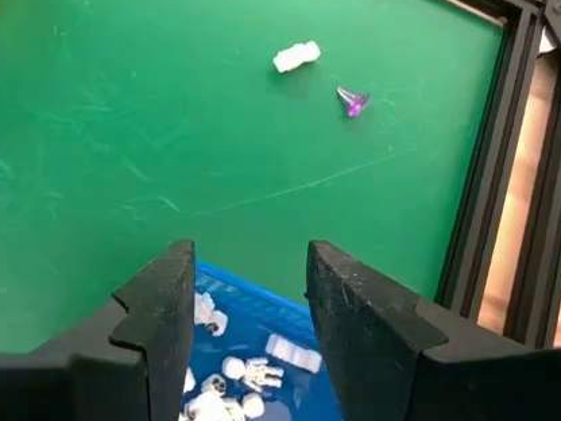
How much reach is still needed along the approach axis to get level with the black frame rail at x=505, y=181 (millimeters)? roughly 185 mm
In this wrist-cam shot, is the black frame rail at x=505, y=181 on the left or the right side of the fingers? right
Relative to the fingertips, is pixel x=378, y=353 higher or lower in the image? lower
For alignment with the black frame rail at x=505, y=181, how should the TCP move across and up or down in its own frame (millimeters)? right by 181 mm, down by 43 mm
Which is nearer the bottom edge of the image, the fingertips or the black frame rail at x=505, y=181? the fingertips
